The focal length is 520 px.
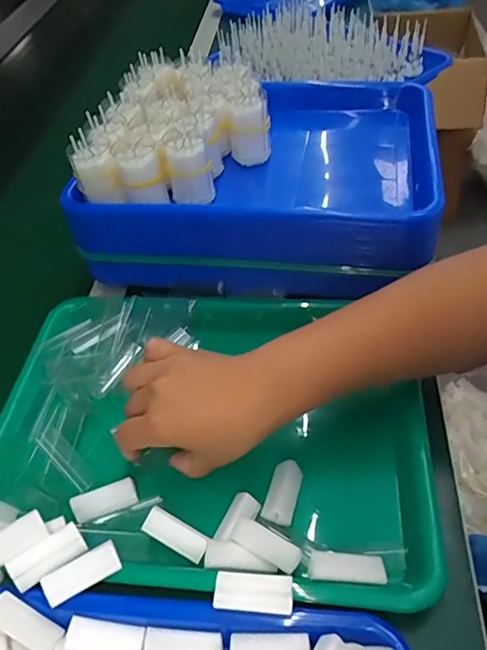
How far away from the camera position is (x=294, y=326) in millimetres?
473

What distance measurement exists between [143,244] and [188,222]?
0.173ft

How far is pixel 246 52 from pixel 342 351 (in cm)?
65.4

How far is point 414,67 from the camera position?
2.537 ft

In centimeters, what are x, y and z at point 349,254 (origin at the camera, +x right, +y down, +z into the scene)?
(8.8, -5.9, 42.9)

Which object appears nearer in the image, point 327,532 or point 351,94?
point 327,532

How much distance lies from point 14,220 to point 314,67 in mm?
1063

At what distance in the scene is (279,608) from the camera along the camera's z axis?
29.5cm

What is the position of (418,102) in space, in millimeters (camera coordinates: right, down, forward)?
(173, -219, 509)

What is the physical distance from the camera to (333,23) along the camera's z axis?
806mm

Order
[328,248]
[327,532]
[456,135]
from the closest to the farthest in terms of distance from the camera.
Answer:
1. [327,532]
2. [328,248]
3. [456,135]

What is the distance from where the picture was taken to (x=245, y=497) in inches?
14.43

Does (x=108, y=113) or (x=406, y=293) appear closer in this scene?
(x=406, y=293)

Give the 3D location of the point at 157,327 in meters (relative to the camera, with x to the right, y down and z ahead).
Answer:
(-0.076, 0.002, 0.461)

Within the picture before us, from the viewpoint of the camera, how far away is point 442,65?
2.434 ft

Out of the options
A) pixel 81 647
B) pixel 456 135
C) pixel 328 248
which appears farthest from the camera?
pixel 456 135

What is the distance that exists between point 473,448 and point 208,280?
0.569 meters

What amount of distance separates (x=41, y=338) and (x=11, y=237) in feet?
3.677

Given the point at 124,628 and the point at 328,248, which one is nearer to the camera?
the point at 124,628

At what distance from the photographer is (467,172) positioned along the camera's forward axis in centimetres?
144.8

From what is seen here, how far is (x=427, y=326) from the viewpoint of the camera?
32.7 centimetres

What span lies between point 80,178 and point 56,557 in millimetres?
300

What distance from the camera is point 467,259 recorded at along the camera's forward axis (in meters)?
0.333
